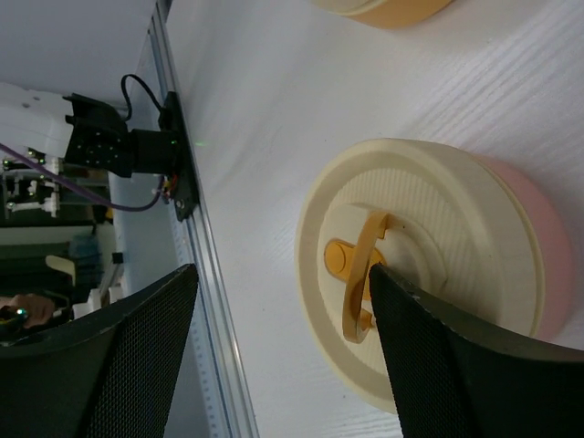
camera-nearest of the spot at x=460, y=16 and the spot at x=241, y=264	spot at x=460, y=16
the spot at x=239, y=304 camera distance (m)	0.40
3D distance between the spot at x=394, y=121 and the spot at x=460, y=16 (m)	0.06
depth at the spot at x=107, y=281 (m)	0.96
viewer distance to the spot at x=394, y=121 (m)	0.22
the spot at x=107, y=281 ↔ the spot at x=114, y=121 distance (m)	0.64
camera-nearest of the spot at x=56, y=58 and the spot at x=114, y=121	spot at x=114, y=121
